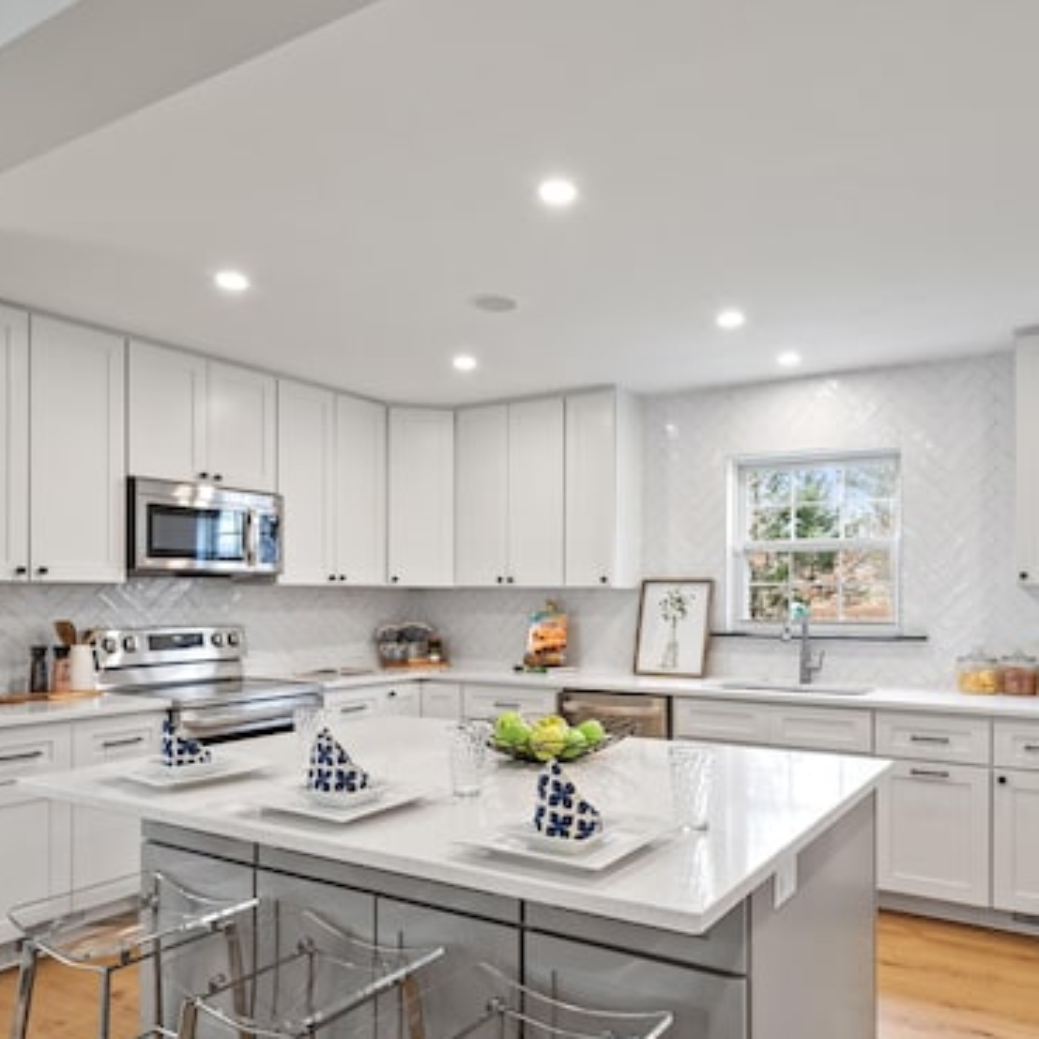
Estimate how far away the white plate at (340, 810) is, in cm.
188.1
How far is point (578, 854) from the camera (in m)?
1.567
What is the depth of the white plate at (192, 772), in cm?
216.2
